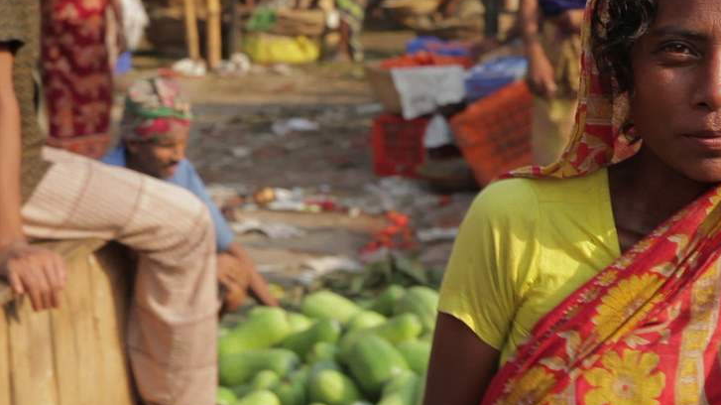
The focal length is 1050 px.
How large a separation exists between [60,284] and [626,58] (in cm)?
170

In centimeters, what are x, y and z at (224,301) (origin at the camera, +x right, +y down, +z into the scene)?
(-51, 37, 397)

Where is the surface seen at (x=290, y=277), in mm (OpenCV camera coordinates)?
(-350, 372, 5275)

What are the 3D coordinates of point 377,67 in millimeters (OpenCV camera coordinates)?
(118, -942, 7362)

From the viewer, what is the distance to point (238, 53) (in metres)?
11.8

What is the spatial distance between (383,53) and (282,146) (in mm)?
4593

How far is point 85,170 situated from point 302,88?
7.69 metres

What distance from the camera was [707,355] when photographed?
1447mm

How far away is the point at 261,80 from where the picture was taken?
36.2 feet

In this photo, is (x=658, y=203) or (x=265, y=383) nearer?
(x=658, y=203)

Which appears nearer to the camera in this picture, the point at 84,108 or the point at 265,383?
the point at 265,383

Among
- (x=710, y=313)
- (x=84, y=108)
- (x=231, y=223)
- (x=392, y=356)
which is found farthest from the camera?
(x=231, y=223)

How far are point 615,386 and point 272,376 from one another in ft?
7.35

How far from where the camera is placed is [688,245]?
4.74ft

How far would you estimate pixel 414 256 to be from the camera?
5204 mm

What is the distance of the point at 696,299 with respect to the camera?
1435 mm

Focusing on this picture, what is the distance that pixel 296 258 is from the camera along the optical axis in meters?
5.60

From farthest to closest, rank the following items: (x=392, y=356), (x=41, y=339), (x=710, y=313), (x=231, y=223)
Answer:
(x=231, y=223) → (x=392, y=356) → (x=41, y=339) → (x=710, y=313)

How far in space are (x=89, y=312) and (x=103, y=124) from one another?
1480 millimetres

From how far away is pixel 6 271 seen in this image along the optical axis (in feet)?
8.61

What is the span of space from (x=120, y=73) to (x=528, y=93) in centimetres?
429

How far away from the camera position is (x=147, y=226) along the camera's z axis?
3.03 meters
